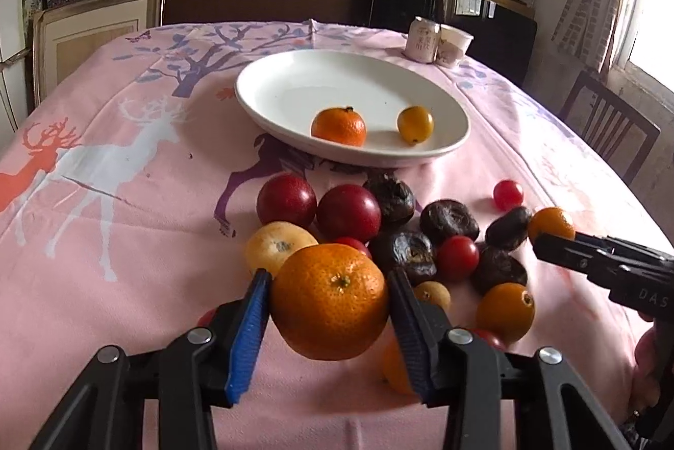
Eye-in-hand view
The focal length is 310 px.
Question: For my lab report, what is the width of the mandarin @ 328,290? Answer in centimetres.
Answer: It's about 4.0 cm across.

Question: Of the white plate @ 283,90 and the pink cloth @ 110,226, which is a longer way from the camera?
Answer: The more distant is the white plate.

